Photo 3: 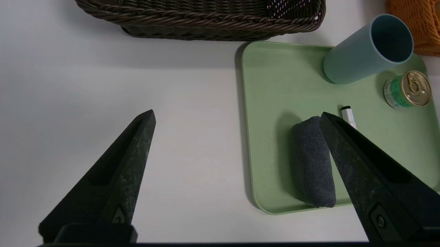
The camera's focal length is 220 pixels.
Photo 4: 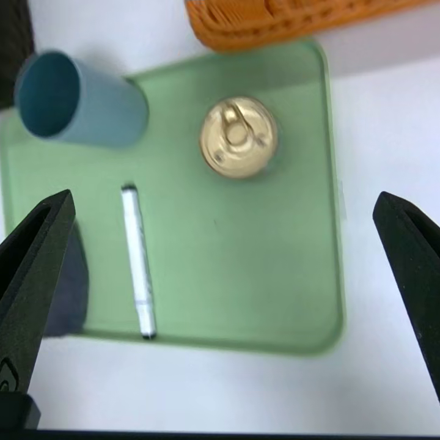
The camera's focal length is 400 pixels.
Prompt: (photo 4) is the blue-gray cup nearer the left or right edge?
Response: left

